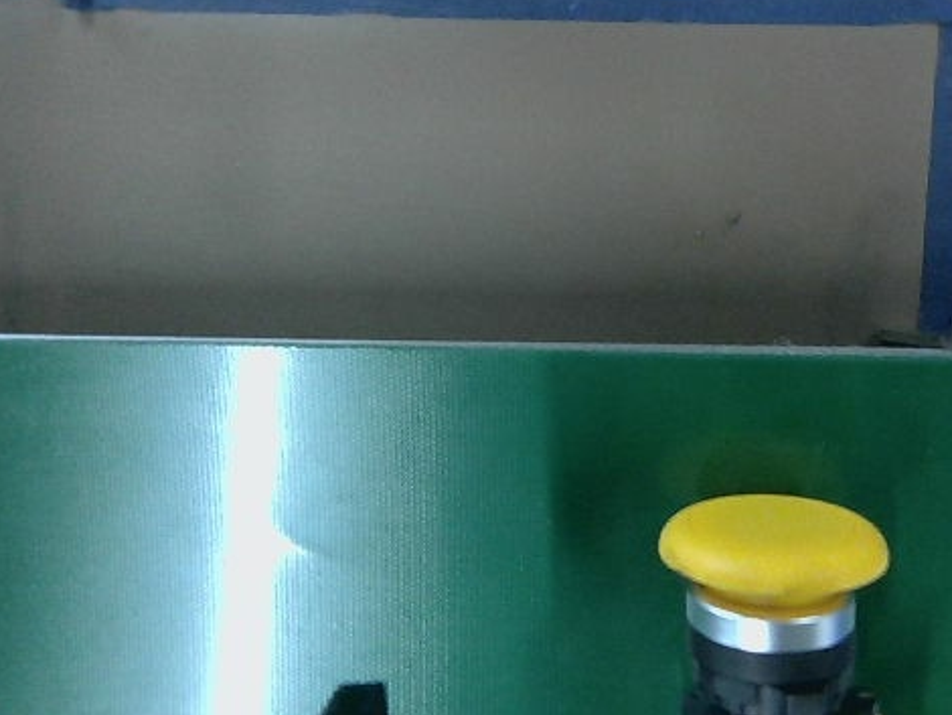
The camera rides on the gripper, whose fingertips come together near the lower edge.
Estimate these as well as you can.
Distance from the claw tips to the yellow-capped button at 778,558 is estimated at 3.1 centimetres.
